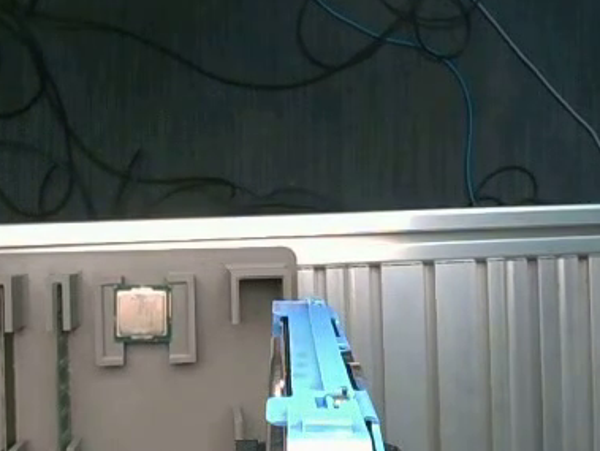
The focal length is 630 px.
Compute the norm of the vector from the beige fixture plate at (140, 445) to pixel (469, 334).
about 24.3 cm
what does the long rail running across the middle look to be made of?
It looks like bare metal, probably aluminium.
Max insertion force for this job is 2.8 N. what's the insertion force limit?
2.8 N
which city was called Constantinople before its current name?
It was Istanbul, in what is now Turkey.
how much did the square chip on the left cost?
can't tell from a photo
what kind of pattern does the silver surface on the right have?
parallel ridges and grooves
